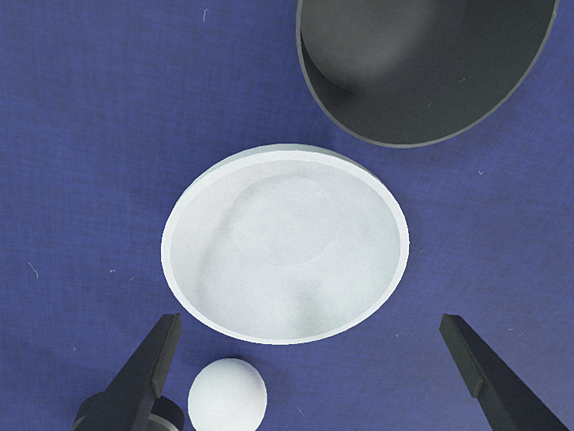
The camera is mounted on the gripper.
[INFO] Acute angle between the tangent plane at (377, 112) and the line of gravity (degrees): 6
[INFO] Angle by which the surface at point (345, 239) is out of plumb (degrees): 56
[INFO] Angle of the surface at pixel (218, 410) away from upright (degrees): 42
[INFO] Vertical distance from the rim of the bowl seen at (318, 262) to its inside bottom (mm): 36
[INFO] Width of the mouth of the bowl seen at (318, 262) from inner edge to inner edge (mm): 115
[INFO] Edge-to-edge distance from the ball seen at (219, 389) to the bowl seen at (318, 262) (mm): 56
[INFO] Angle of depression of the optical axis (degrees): 57
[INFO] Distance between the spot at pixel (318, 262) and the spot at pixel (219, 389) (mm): 111
